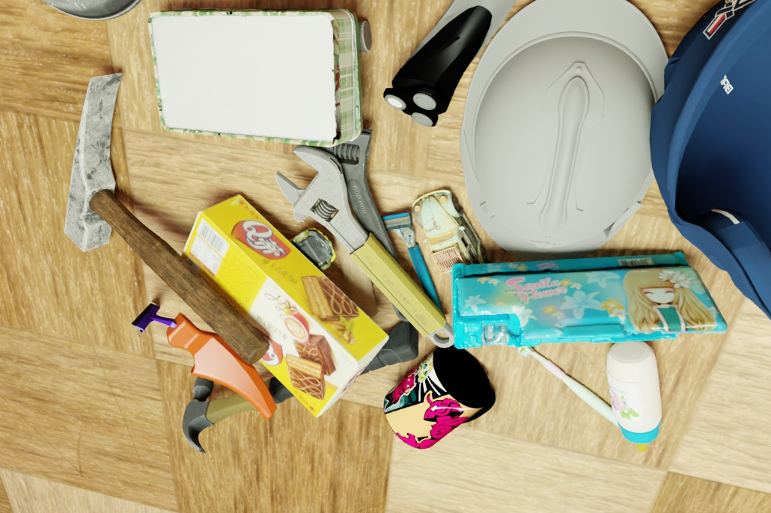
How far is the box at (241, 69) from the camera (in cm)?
62.2
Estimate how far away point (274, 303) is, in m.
0.706
